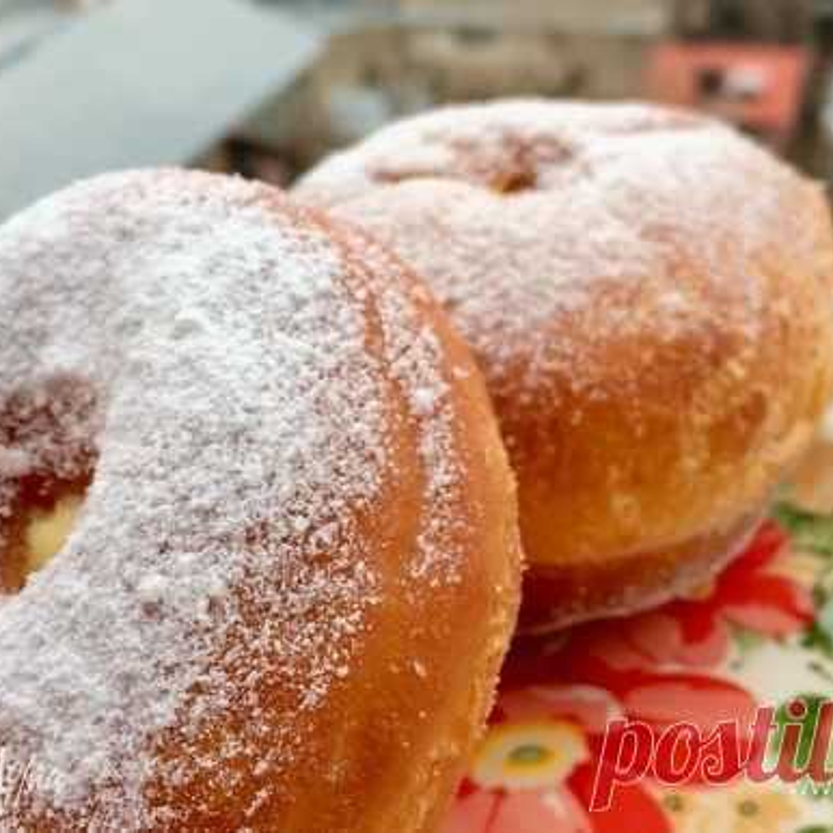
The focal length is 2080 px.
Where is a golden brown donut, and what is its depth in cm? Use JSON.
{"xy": [616, 322], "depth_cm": 30.4}
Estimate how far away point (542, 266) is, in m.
0.307
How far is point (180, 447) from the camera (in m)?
0.265
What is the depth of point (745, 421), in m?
0.309
